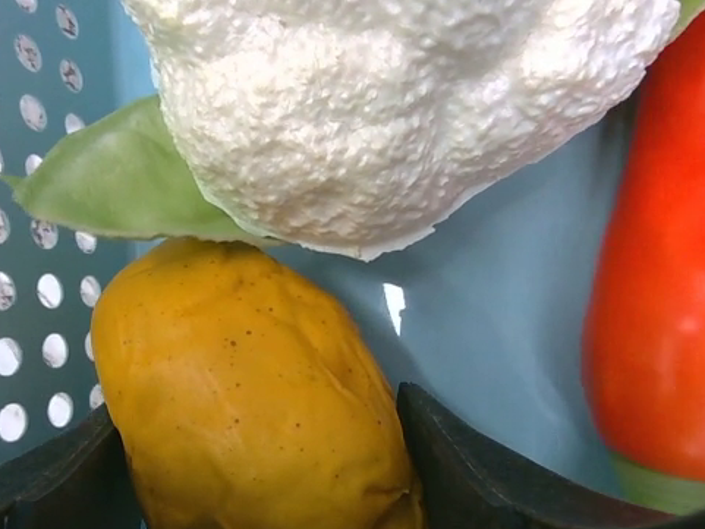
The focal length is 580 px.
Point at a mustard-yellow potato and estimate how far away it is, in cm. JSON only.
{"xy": [264, 449], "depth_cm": 9.7}
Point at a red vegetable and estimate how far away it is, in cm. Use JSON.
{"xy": [689, 273], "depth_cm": 11.2}
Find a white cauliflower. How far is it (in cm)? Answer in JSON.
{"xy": [403, 82], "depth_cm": 7.9}
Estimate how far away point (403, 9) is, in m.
0.073
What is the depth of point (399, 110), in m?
0.081
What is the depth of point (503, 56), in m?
0.081
